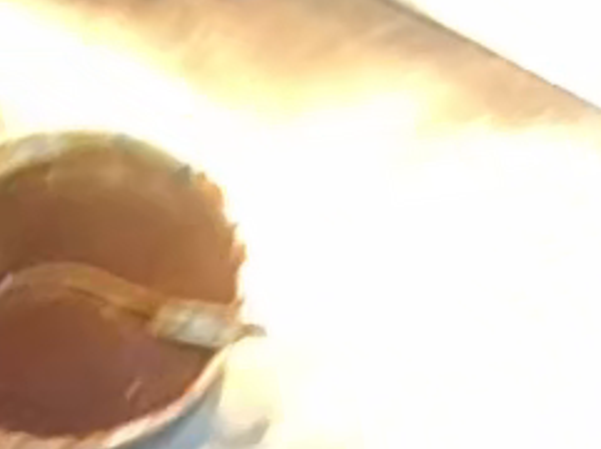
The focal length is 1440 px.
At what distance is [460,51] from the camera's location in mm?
843

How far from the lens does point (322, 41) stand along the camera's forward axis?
87.0 cm

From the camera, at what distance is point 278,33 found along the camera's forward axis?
90.4 centimetres

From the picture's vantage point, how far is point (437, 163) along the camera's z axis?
929 millimetres

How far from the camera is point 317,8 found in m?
0.855

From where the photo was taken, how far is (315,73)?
2.956ft
